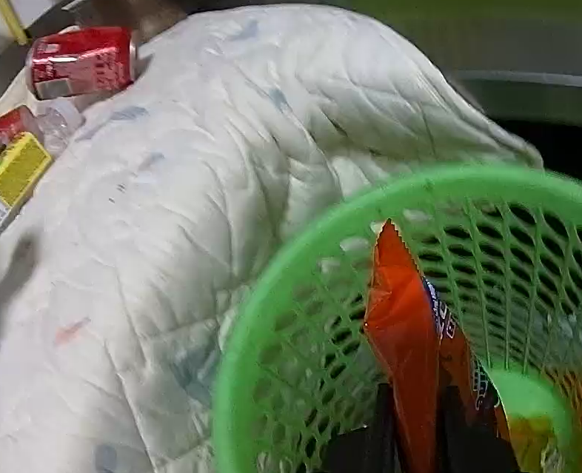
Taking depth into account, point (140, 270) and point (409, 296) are 6.3in apart.
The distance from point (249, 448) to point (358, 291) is 5.5in.
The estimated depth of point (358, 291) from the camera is 12.6in.
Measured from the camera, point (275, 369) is 10.9in away.
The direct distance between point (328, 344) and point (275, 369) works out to 2.2in.
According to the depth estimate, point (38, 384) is 8.4in from the camera.
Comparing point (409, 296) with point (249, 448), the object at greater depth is point (249, 448).
